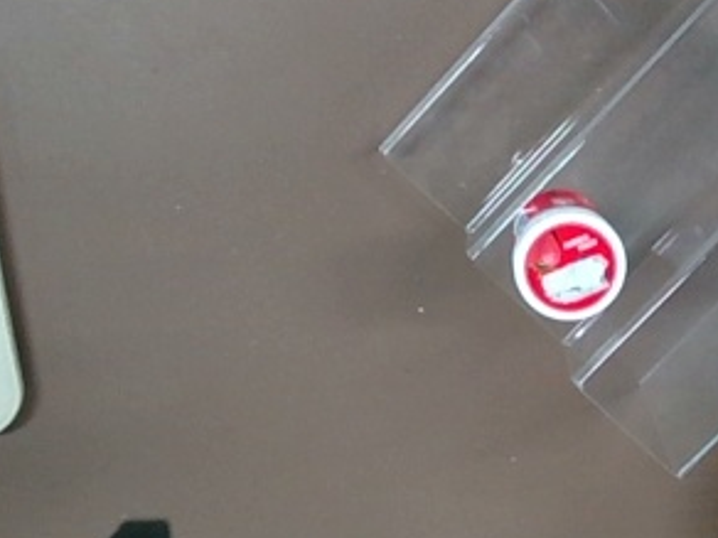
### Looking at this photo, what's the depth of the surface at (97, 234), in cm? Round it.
67

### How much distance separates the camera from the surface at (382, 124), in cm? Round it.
62

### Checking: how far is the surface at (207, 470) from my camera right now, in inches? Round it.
28

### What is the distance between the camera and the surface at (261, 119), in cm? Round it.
63

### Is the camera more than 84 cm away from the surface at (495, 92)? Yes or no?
no

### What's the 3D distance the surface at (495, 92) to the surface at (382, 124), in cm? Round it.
7

